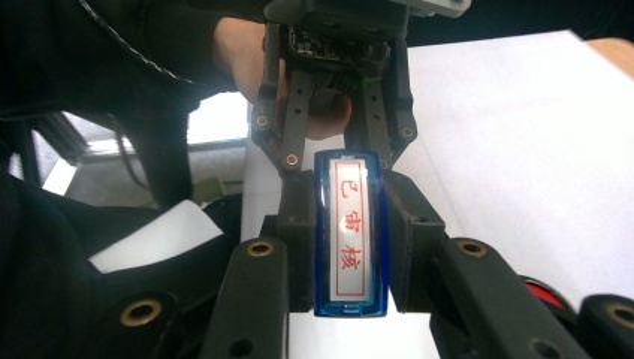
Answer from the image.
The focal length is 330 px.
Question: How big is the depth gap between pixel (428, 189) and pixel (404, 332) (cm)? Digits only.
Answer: 8.3

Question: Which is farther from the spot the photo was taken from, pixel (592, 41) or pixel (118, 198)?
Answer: pixel (118, 198)

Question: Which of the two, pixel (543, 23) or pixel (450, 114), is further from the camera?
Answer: pixel (543, 23)

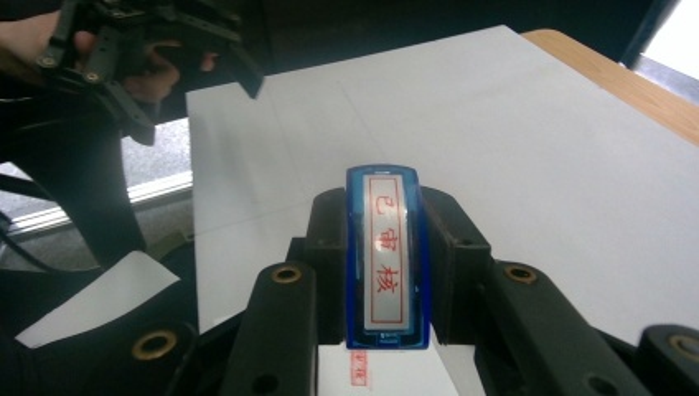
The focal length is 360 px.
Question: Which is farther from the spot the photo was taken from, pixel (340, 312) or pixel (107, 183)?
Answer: pixel (107, 183)

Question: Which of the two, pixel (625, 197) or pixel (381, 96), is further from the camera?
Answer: pixel (381, 96)

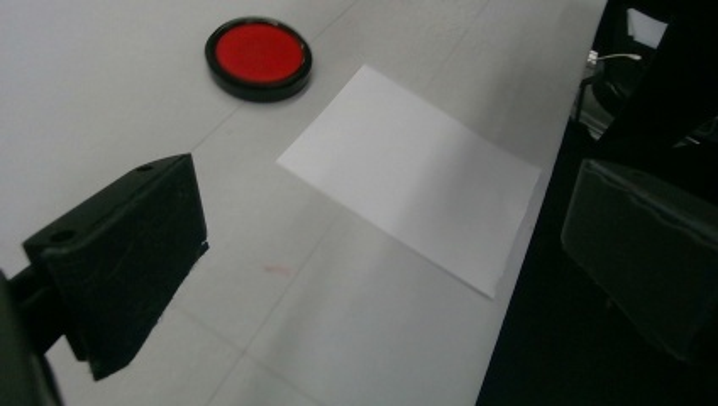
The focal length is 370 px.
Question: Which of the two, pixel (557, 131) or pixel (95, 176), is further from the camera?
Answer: pixel (557, 131)

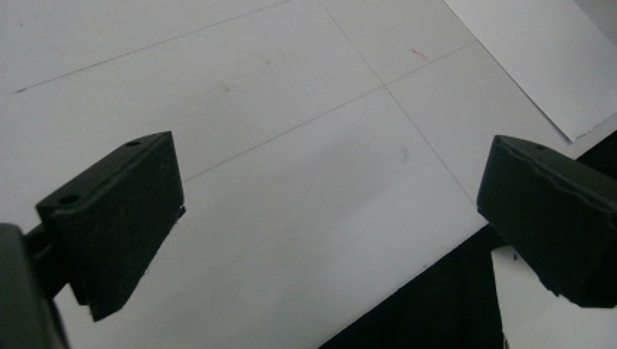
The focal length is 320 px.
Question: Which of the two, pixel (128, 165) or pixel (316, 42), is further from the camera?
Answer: pixel (316, 42)

